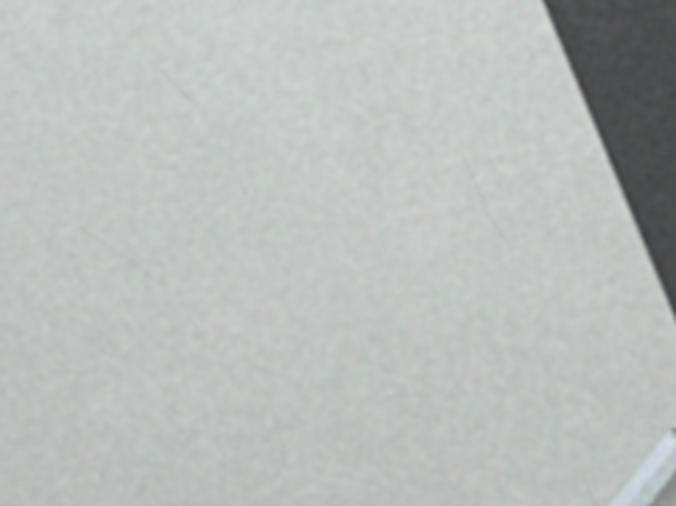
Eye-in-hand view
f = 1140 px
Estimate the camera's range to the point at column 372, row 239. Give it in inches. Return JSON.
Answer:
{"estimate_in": 10.0}
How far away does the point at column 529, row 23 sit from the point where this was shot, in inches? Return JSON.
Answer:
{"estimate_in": 9.8}
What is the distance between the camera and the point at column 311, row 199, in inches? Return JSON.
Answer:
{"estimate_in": 10.0}
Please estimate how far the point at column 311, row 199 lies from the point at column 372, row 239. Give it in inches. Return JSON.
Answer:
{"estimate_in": 0.6}
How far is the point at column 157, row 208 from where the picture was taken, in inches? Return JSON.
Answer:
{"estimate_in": 10.0}
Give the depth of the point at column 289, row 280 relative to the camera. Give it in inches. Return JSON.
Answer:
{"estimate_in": 10.1}
